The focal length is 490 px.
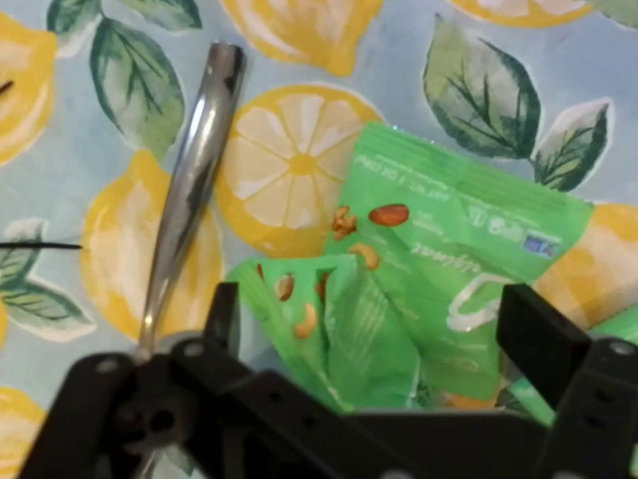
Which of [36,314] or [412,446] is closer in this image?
[412,446]

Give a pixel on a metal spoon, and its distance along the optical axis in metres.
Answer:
[193,179], 0.198 metres

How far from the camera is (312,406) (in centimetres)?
8.8

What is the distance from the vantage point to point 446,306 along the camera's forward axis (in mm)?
188

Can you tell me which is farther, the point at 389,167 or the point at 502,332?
the point at 389,167

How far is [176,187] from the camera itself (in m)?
0.20

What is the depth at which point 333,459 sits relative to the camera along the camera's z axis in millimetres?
74

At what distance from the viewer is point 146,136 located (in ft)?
0.66

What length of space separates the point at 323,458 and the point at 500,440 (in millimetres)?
36

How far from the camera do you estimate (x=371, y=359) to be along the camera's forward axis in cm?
18.4

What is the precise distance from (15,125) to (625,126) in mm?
248

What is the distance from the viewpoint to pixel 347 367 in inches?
7.01

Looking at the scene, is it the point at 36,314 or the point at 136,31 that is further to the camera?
the point at 36,314

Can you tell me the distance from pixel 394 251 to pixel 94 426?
12.6 cm

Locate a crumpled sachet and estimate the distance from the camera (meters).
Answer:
(319, 332), 0.173 meters

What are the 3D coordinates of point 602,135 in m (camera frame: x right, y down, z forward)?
(0.108, -0.040, 0.196)

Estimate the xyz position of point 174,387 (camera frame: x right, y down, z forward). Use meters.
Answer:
(-0.033, 0.034, 0.110)

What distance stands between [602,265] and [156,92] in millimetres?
194

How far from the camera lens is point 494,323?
0.19 m
